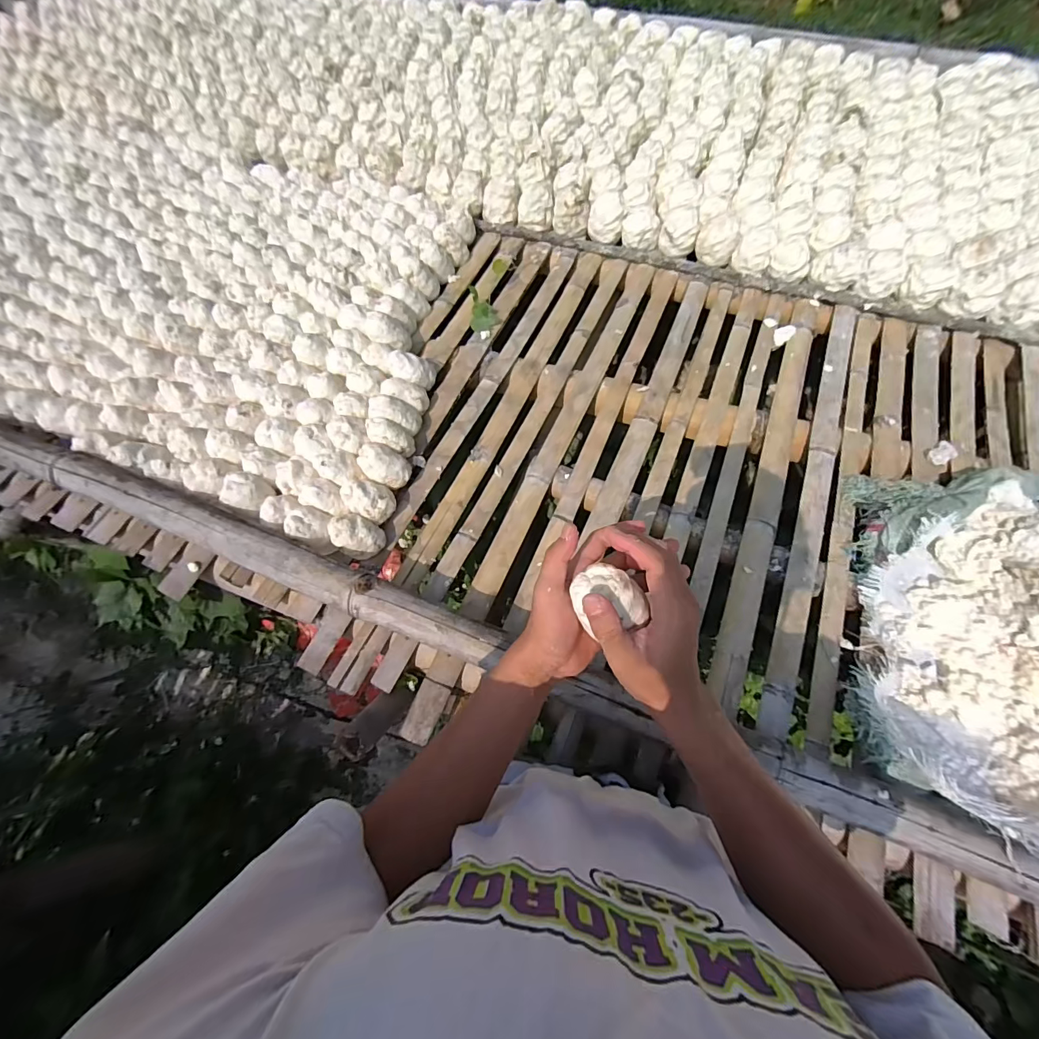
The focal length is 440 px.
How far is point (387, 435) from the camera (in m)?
0.744
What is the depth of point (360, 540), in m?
0.660
